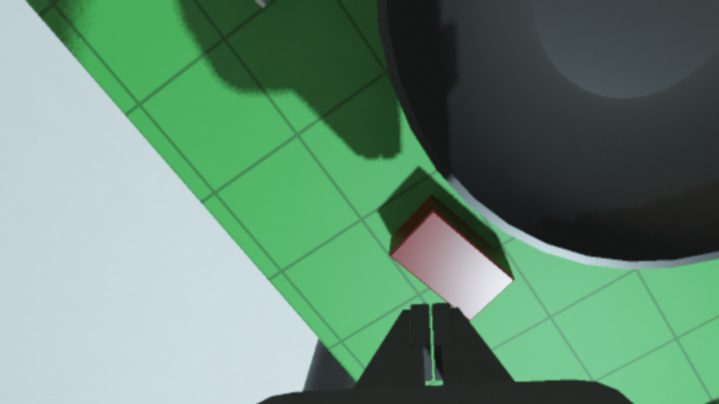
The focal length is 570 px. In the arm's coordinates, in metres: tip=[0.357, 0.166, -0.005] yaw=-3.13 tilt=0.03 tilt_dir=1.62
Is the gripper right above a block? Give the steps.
Block: at (450, 258)
Going straight down, the gripper lands at: (428, 259)
Offset right in the image ≈ 0.009 m
Offset up in the image ≈ 0.000 m
Image right, in the arm's axes = (cos(yaw), sin(yaw)) = (cos(-3.13), sin(-3.13)) = (-1.000, -0.012)
Image up, in the arm's axes = (-sin(yaw), cos(yaw)) = (0.012, -1.000)
Move = offset right × image right + offset up × image up = 0.009 × (-1.000, -0.012) + 0.000 × (0.012, -1.000) = (-0.009, 0.000) m
Target = tip + move = (0.357, 0.166) + (-0.009, 0.000) = (0.348, 0.166) m
Distance to move = √((-0.009)² + 0.000²) = 0.009 m
Lined up (within 0.02 m)? 0.009 < 0.02, so yes
